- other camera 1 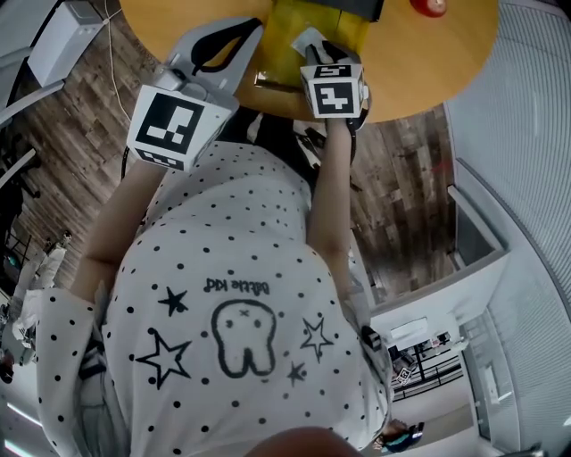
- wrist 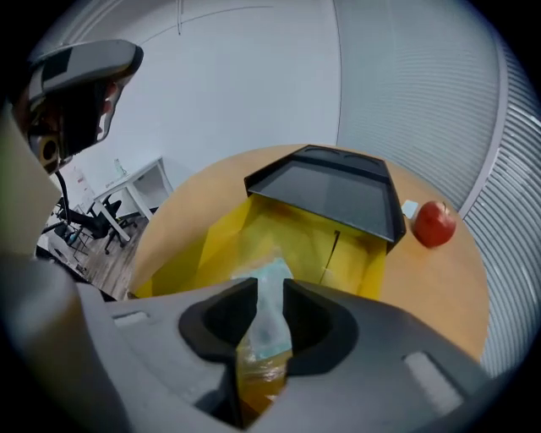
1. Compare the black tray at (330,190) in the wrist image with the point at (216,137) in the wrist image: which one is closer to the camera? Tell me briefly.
Looks like the black tray at (330,190) in the wrist image.
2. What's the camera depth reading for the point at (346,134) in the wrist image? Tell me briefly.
Somewhere near 91.5 cm.
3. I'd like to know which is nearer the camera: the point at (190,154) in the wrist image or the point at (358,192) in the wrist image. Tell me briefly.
It's the point at (358,192) in the wrist image.
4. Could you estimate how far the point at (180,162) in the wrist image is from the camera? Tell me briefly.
Depth: 107.8 cm.
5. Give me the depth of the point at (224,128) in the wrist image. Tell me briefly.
The depth is 100.7 cm.
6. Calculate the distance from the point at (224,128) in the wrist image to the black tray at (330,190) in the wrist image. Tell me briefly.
Looks like 125.7 cm.
